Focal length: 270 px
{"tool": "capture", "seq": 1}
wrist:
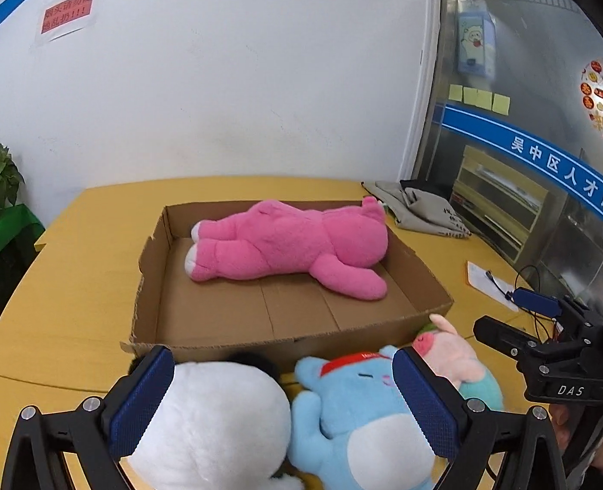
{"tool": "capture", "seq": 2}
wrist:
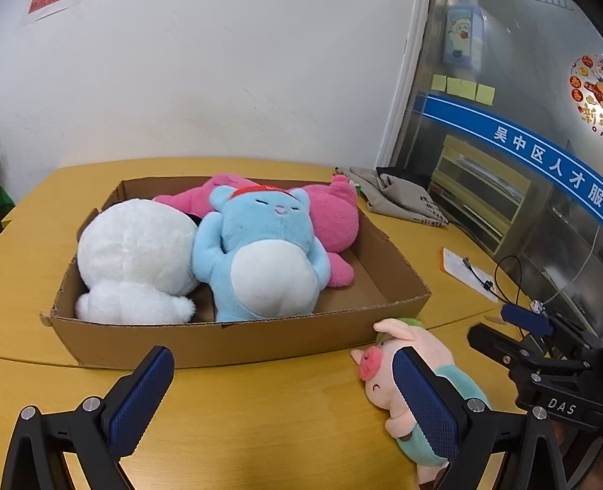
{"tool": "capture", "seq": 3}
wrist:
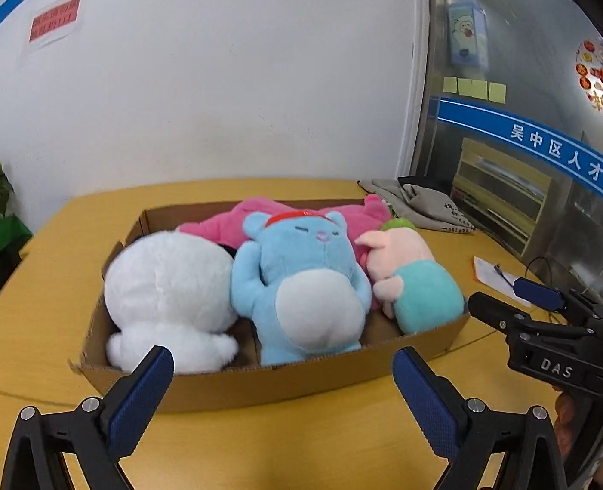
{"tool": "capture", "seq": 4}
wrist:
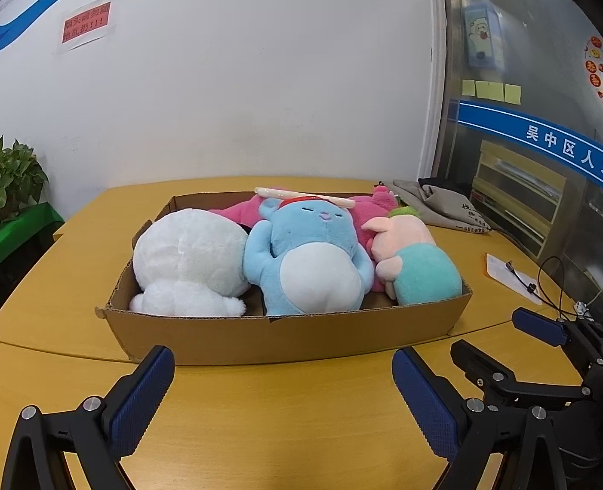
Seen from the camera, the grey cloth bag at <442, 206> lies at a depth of 28.9 in.
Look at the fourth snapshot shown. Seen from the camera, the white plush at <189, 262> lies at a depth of 11.6 in.
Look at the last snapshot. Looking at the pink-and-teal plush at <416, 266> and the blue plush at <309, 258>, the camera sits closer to the blue plush.
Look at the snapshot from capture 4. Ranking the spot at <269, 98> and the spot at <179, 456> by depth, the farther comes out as the spot at <269, 98>.
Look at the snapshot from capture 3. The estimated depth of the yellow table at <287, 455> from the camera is 8.2 in.
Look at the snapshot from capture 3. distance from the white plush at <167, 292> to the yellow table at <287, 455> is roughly 8.3 in
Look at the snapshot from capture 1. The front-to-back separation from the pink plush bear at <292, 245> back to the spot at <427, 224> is 13.5 in.
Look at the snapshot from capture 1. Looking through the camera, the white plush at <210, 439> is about 5.4 in away.
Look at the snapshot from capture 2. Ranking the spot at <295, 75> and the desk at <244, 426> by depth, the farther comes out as the spot at <295, 75>.
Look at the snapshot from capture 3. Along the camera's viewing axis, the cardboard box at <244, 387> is 8.7 in out.
